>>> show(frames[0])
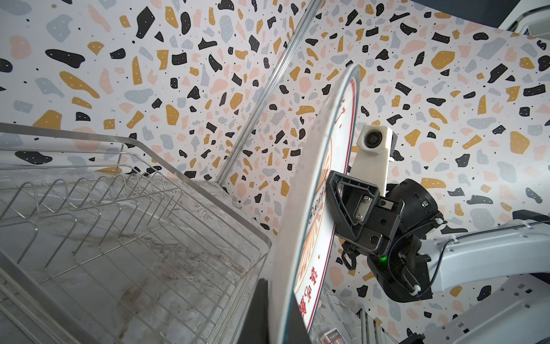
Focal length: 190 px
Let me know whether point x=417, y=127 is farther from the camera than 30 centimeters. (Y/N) Y
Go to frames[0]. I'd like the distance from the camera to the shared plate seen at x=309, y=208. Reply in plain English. Close to 7 centimeters.
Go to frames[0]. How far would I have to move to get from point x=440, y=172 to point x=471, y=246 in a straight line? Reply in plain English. Roughly 44 centimeters.
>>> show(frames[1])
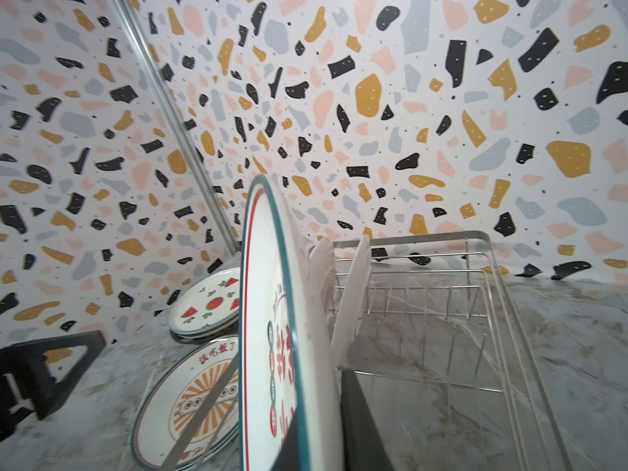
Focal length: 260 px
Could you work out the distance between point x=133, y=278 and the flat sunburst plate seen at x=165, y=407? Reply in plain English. Approximately 42 centimeters.
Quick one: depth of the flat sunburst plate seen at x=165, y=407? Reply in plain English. 42 centimeters or so.
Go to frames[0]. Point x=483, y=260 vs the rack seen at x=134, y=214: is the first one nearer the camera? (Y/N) Y
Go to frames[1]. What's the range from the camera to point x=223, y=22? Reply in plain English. Roughly 57 centimeters.
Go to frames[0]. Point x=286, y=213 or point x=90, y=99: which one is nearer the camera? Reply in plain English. Point x=286, y=213, by the look of it.
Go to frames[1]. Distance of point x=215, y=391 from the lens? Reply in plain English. It's about 31 centimeters away.
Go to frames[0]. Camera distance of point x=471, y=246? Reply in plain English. Maybe 28 centimeters.
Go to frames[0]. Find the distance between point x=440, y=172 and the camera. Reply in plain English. 62 centimeters, roughly.
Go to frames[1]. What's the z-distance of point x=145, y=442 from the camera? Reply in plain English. Its depth is about 38 centimeters.
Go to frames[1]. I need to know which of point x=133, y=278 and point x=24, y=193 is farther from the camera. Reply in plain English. Point x=133, y=278.
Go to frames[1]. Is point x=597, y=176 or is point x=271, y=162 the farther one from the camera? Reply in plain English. The more distant is point x=271, y=162.
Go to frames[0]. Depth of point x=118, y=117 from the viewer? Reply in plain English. Roughly 48 centimeters from the viewpoint.
